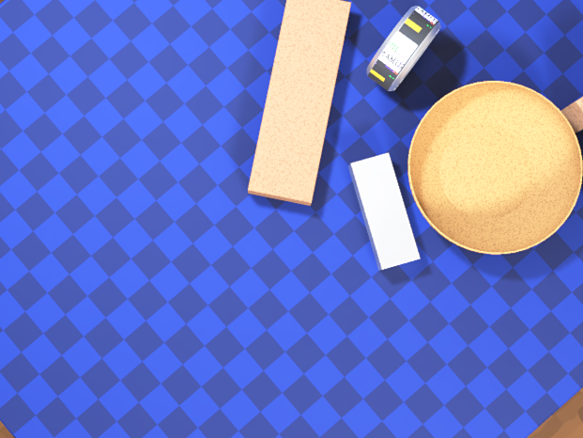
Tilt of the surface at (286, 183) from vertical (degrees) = 90
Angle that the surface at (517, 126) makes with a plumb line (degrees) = 64
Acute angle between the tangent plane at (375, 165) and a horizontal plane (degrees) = 0
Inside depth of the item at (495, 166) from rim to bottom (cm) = 4.0
